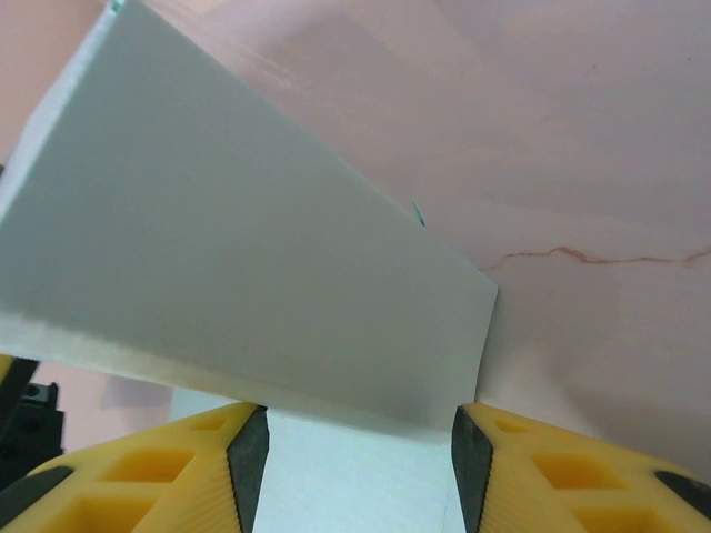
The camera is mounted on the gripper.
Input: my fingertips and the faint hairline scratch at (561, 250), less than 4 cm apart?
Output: No.
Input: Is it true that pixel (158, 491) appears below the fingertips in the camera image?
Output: Yes.
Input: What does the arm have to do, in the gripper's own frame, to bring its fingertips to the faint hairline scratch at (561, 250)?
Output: Right 4.9 cm / up 2.8 cm / forward 2.8 cm.
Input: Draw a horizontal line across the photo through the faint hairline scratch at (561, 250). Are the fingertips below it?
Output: Yes.
